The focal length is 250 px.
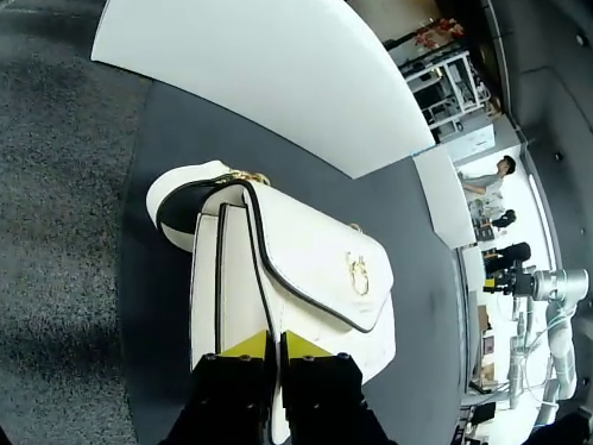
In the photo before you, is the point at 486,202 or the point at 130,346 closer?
the point at 130,346

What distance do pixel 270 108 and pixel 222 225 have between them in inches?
6.23

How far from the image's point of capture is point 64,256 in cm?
10.2

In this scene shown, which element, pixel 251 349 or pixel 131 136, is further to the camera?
pixel 131 136

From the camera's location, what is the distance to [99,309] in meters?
0.11

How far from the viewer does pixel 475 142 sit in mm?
3956

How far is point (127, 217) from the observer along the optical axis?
0.14 meters

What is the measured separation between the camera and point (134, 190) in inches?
5.95

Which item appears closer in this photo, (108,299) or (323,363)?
(323,363)

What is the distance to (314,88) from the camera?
21.0cm

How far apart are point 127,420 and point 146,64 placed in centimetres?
26.9

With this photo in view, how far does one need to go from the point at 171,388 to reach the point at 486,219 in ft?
20.48

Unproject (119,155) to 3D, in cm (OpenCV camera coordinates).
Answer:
(-12.8, -5.3, 14.7)

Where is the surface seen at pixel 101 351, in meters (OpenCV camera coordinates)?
(-0.115, 0.075, 0.101)

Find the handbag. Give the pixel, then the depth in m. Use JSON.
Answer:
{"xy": [288, 270], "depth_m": 0.115}

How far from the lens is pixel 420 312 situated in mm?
486

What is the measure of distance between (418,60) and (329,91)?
331.0cm

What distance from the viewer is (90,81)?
0.443 feet

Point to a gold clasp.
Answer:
(355, 273)
